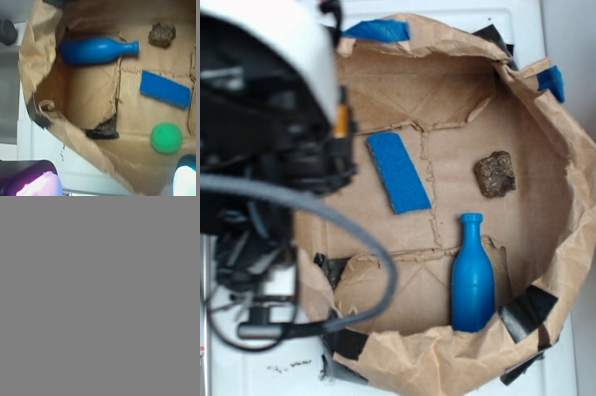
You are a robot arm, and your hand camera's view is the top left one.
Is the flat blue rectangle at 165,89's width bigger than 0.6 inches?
yes

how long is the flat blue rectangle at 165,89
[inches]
3 inches

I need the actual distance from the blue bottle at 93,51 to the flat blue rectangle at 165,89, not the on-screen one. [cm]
11 centimeters

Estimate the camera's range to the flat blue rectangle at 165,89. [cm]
21 centimeters

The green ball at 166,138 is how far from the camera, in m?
0.19 meters

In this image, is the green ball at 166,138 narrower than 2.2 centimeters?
no

